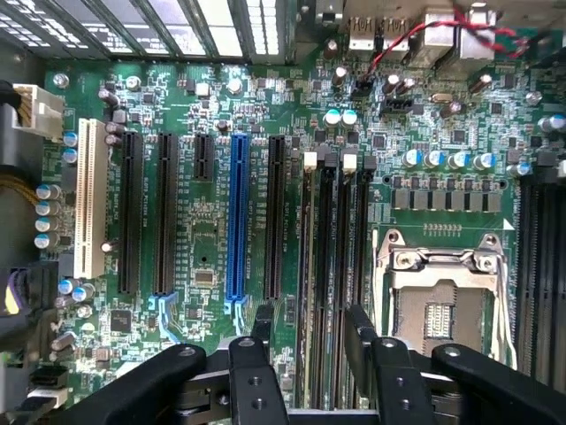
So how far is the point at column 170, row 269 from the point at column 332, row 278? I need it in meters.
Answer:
0.091 m
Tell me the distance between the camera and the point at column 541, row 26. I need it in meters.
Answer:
0.182 m
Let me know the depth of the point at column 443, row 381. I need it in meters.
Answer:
0.093 m
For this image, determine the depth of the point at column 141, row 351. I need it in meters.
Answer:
0.199 m
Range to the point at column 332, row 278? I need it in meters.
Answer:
0.196 m
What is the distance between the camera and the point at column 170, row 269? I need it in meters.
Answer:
0.196 m
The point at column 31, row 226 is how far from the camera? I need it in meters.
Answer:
0.195 m
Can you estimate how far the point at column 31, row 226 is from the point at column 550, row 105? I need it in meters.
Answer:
0.304 m
